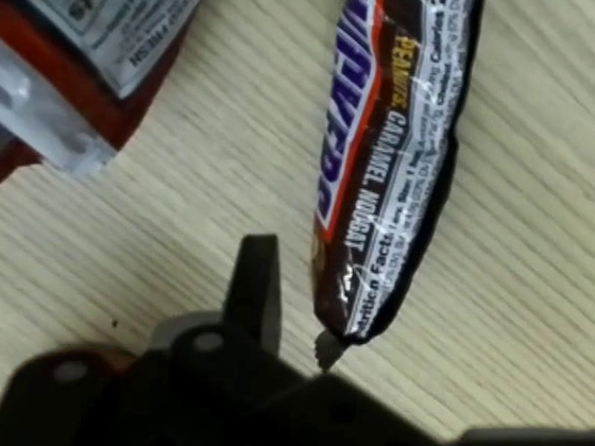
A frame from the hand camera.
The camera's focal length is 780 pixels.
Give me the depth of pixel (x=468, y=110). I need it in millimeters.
That's 217 mm.

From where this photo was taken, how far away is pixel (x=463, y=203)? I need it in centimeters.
Estimated at 22.9 cm.

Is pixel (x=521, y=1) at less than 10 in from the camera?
Yes

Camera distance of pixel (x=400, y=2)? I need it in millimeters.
It's about 182 mm away.

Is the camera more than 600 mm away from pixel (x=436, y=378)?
No

